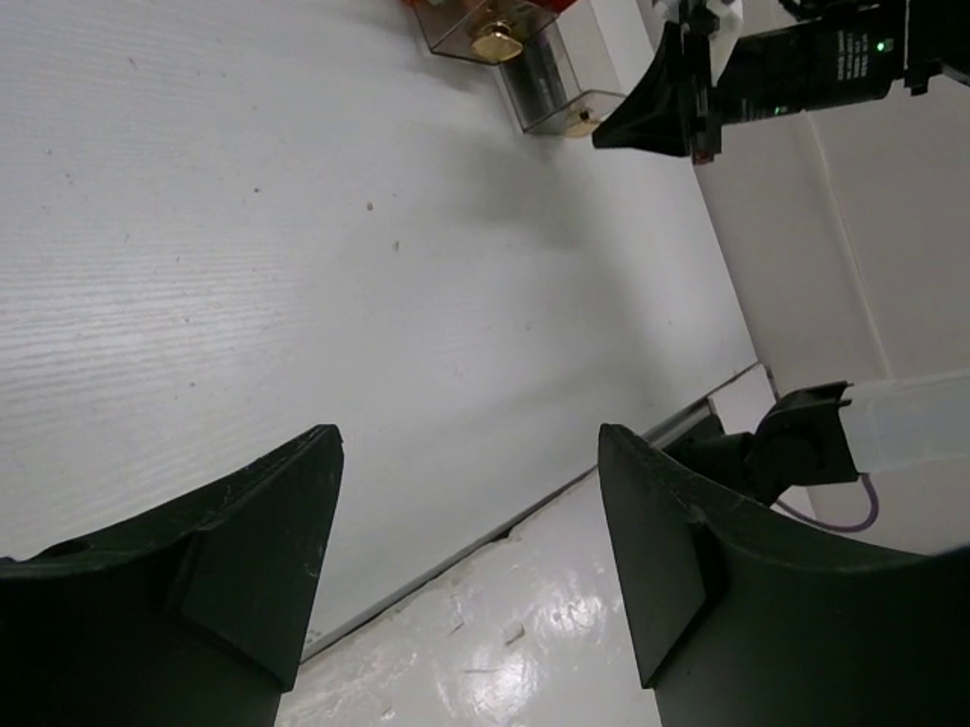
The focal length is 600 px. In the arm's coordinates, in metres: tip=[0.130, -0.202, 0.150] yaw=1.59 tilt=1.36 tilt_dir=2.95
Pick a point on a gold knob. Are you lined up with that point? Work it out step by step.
Gold knob: pixel (493, 44)
Where the gripper would land if lowered straight down: (226, 505)
Offset right in the picture ≈ 0.120 m
Offset up in the picture ≈ 0.335 m
Picture right, in the arm's axes = (cos(yaw), sin(yaw)) = (cos(1.59), sin(1.59)) = (-0.019, 1.000)
Picture up, in the arm's axes = (-sin(yaw), cos(yaw)) = (-1.000, -0.019)
Move = offset right × picture right + offset up × picture up = 0.120 × (-0.019, 1.000) + 0.335 × (-1.000, -0.019) = (-0.337, 0.114) m
Target = tip + move = (0.130, -0.202) + (-0.337, 0.114) = (-0.207, -0.088) m
Length of the move = √((-0.337)² + 0.114²) = 0.356 m
Lined up (within 0.02 m)? 0.356 ≥ 0.02, so no
